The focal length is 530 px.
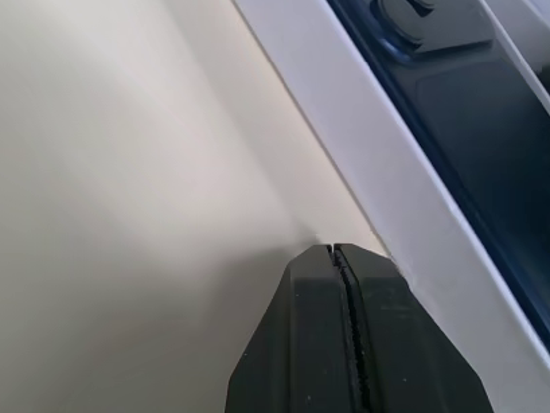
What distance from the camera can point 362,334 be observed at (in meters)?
0.07

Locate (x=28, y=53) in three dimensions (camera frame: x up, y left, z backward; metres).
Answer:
(0.028, 0.045, -0.098)

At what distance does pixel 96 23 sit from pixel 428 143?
0.238ft

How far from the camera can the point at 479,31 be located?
15.0 centimetres

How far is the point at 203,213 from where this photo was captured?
0.10 metres

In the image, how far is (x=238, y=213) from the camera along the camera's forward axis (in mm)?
108

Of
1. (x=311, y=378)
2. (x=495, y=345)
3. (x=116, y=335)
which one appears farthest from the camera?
(x=495, y=345)

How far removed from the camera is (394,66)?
0.375 ft

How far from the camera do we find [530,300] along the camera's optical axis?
101mm

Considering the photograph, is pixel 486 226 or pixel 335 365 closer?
pixel 335 365

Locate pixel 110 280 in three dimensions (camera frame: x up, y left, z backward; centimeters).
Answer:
(-1.2, 2.6, -8.4)

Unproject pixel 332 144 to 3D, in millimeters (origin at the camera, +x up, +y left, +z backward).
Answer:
(14, -13, -119)

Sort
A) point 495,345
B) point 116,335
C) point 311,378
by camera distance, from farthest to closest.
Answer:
point 495,345 → point 116,335 → point 311,378

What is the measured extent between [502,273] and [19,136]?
3.60 inches

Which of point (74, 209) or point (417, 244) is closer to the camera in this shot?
point (74, 209)

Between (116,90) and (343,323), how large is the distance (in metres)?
0.07

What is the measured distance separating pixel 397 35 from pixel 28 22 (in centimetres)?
7.6

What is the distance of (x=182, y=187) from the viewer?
102 mm

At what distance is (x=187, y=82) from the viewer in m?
0.12

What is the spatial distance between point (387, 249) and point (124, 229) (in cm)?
5.7

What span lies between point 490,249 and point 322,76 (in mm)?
51

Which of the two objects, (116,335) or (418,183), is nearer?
(116,335)

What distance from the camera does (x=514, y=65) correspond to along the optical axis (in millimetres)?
158
